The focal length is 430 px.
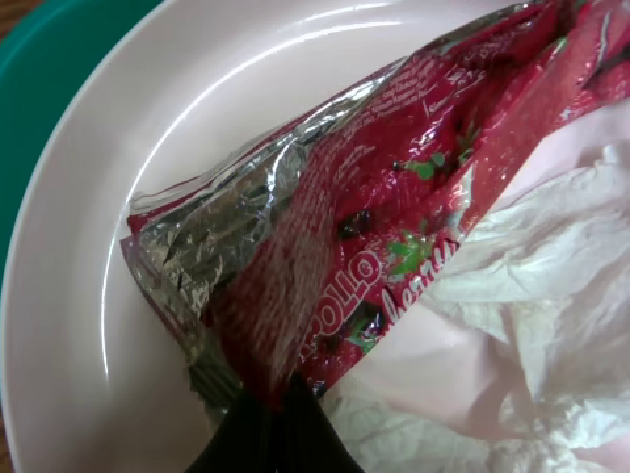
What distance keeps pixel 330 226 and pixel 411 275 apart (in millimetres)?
20

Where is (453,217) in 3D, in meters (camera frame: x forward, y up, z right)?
(0.092, 0.004, 0.029)

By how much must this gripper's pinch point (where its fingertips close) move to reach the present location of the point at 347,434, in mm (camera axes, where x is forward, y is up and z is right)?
(4, -11, 17)

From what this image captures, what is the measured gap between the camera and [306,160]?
0.316 ft

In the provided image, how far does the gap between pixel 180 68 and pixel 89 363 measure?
71 mm

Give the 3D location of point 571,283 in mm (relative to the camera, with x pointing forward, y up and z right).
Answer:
(99, -10, 56)

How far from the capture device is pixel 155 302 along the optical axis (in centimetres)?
9.8

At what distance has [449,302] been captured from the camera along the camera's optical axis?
0.103 m

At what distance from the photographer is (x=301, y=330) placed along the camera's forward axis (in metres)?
0.086

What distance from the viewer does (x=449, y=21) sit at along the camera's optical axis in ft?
0.361

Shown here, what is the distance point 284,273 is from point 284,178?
0.023 meters

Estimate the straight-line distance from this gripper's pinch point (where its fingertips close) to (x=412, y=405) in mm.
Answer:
35

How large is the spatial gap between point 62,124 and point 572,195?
4.62 inches

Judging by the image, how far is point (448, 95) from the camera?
9.4 cm

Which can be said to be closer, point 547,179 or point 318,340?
point 318,340

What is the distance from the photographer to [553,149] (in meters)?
0.111

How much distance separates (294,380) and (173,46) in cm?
7.8

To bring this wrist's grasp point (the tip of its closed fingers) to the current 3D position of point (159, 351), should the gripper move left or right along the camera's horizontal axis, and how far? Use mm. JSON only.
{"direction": "left", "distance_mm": 28}

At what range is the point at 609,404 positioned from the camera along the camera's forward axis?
0.086 m

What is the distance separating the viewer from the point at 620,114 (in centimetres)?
11.2

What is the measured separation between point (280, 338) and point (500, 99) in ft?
0.217

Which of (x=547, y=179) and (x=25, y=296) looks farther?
(x=547, y=179)

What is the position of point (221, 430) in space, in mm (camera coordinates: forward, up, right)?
(64, -30, -15)
